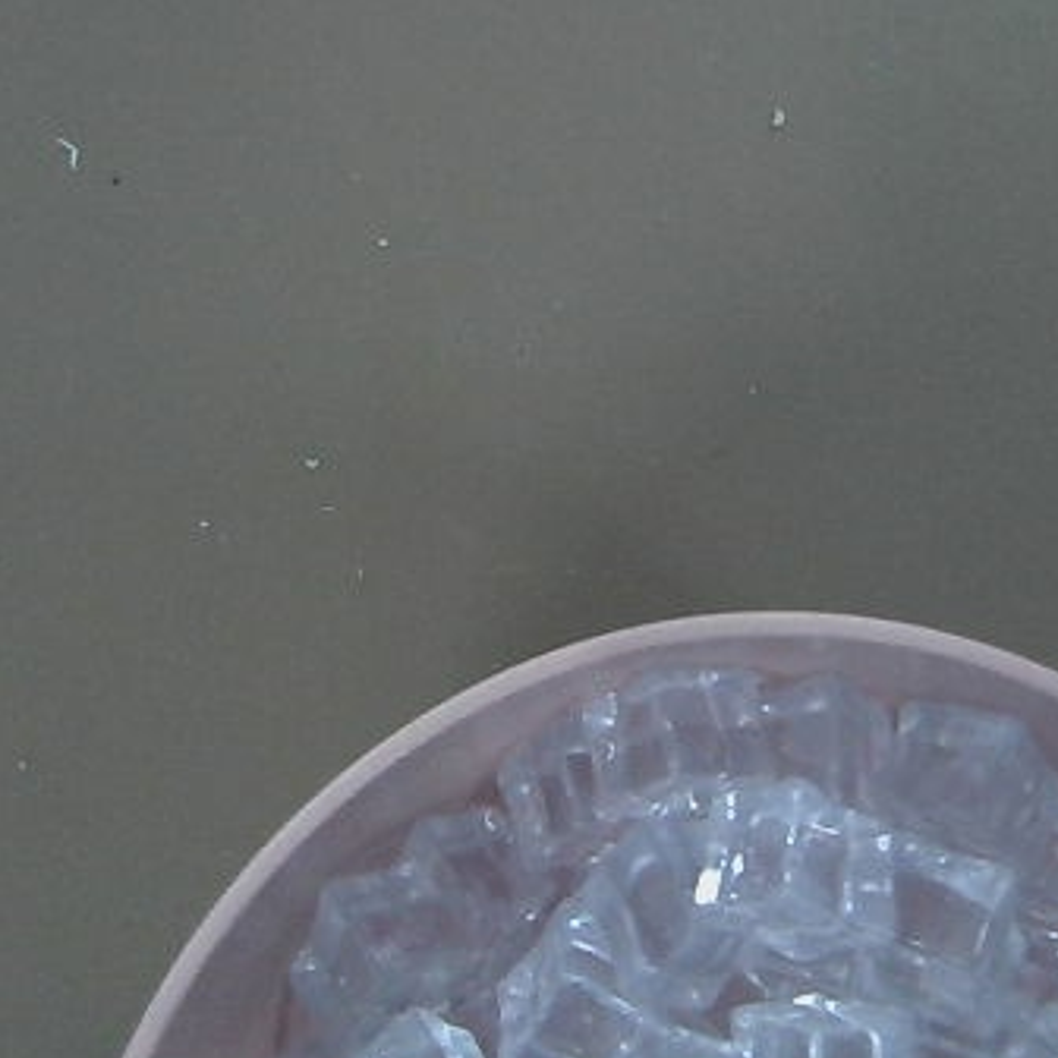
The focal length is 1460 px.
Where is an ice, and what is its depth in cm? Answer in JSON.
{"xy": [813, 1050], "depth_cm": 23.7}
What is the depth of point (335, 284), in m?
0.32
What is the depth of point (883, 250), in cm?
32.8
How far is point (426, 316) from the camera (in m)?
0.32
